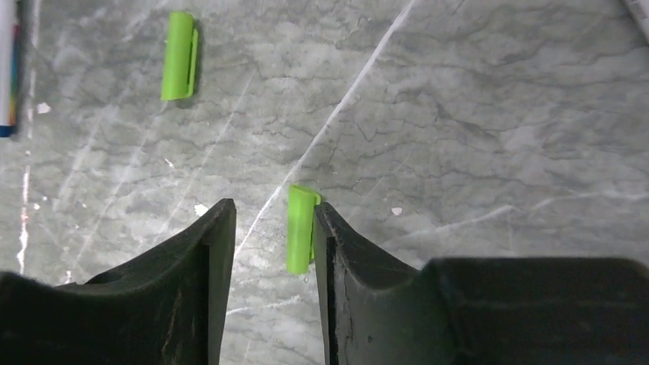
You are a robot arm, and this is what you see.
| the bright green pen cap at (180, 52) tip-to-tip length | 4.1 cm. |
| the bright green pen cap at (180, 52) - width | 1.5 cm. |
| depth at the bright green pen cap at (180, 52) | 17.9 cm. |
